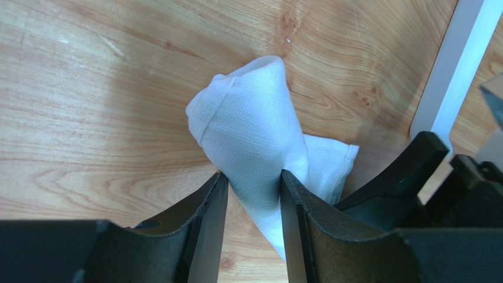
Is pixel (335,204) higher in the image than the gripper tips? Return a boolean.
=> False.
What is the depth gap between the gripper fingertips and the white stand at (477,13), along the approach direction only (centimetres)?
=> About 11.9 centimetres.
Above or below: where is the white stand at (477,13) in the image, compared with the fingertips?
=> Above.
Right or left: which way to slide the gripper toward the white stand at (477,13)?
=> Right.
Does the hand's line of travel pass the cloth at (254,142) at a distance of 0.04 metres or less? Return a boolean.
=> True
